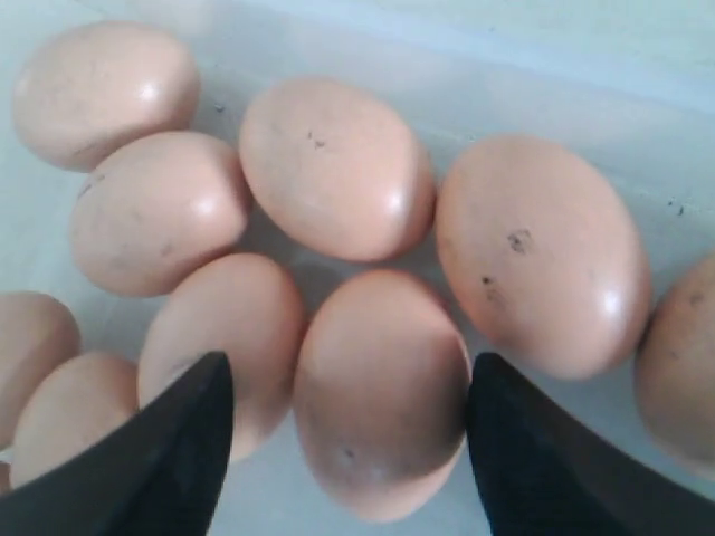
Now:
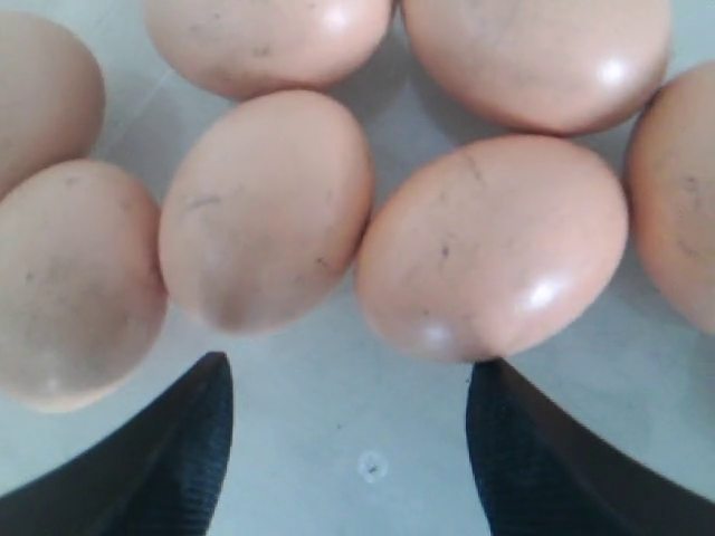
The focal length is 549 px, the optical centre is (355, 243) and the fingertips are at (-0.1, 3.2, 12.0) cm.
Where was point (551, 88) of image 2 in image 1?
[351, 225]
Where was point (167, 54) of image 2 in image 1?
[107, 286]
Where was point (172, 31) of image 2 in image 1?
[103, 269]
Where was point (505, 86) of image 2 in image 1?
[323, 229]
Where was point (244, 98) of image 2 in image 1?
[173, 287]
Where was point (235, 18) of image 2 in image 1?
[137, 240]
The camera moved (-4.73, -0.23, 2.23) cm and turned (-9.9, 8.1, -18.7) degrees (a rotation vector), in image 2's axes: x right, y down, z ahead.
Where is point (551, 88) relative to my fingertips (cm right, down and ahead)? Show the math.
Same point in image 1: (351, 225)
Lens distortion: small
Corrected for the turn = (351, 225) rotated by (9.9, -8.1, 18.7) degrees = (295, 116)
Parallax in x = 295 − 551 = -256 px
Pixels from centre = 295 − 355 = -60 px
Depth = (focal length × move right − pixels from centre × move ahead) ÷ parallax = (549 × (-4.73) − (-60) × 2.23) ÷ (-256) = (-2596.77 − (-133.8)) ÷ (-256) = -2462.97 ÷ (-256) = 9.6 cm
Right of the camera = (x − centre x) × depth ÷ focal length = (551 − 355) × 9.6 ÷ 549 = 3.4 cm
Down from the camera = (y − centre y) × depth ÷ focal length = (88 − 243) × 9.6 ÷ 549 = -2.7 cm
From the fingertips = (right, down, depth) − fingertips = (3.4, -2.7, 9.6) − (-0.1, 3.2, 12.0) = (3.5, -5.9, -2.4) cm
Between the fingers? no
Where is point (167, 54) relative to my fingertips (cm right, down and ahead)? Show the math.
Same point in image 1: (107, 286)
Lens distortion: small
Corrected for the turn = (107, 286) rotated by (9.9, -8.1, 18.7) degrees = (18, 89)
Parallax in x = 18 − 167 = -149 px
Pixels from centre = 18 − 355 = -337 px
Depth = (focal length × move right − pixels from centre × move ahead) ÷ parallax = (549 × (-4.73) − (-337) × 2.23) ÷ (-149) = (-2596.77 − (-751.51)) ÷ (-149) = -1845.26 ÷ (-149) = 12.4 cm
Right of the camera = (x − centre x) × depth ÷ focal length = (167 − 355) × 12.4 ÷ 549 = -4.2 cm
Down from the camera = (y − centre y) × depth ÷ focal length = (54 − 243) × 12.4 ÷ 549 = -4.3 cm
From the fingertips = (right, down, depth) − fingertips = (-4.2, -4.3, 12.4) − (-0.1, 3.2, 12.0) = (-4.1, -7.5, 0.4) cm
Between the fingers? no
